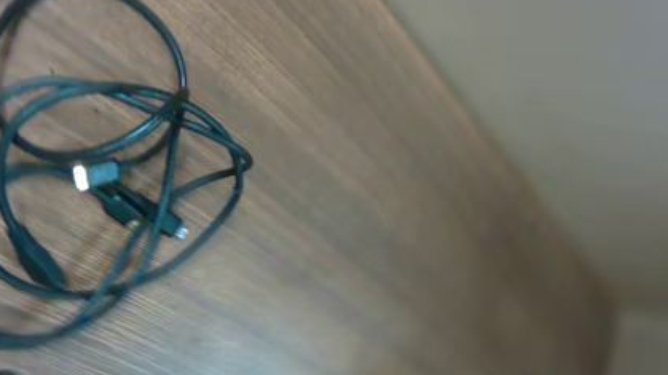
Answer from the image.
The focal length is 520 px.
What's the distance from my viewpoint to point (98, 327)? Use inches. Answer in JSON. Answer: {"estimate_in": 12.2}
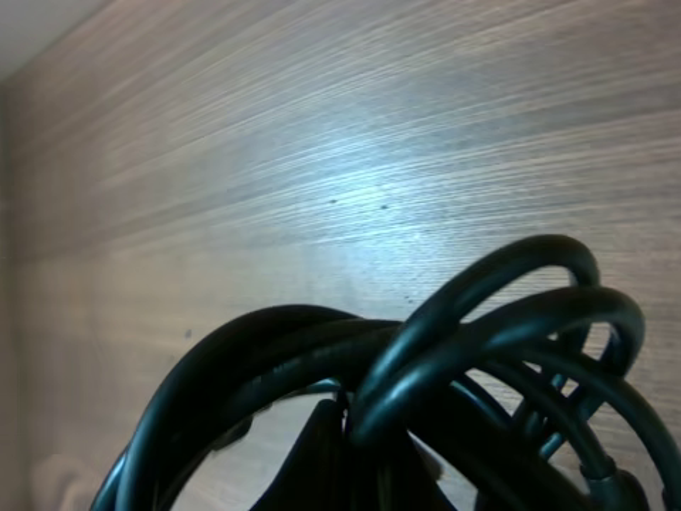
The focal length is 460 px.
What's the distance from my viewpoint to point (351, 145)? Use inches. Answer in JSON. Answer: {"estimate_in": 12.8}
